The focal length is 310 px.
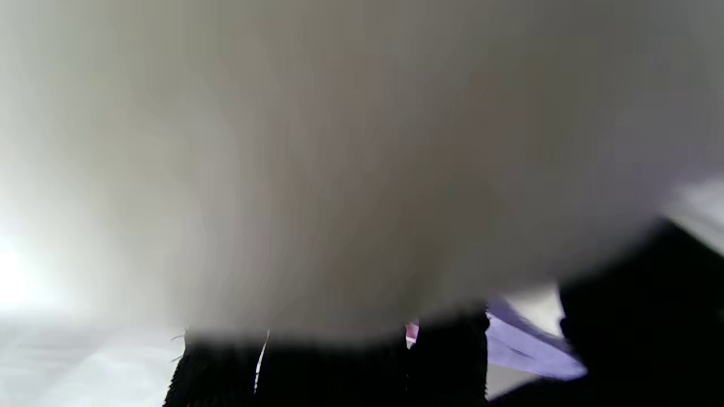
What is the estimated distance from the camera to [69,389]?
1.706ft

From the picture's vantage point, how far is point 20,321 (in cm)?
51.3

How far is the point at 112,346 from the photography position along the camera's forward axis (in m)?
0.53

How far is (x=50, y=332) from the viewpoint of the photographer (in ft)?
1.70

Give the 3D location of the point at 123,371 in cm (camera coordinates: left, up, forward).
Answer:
(41.3, -29.2, 54.5)

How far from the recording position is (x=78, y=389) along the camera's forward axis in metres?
0.53

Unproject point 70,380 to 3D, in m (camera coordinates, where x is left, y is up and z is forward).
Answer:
(0.487, -0.296, 0.519)

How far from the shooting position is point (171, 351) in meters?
0.57

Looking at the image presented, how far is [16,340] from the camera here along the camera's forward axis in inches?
20.02

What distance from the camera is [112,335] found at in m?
0.53

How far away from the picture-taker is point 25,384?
506 millimetres
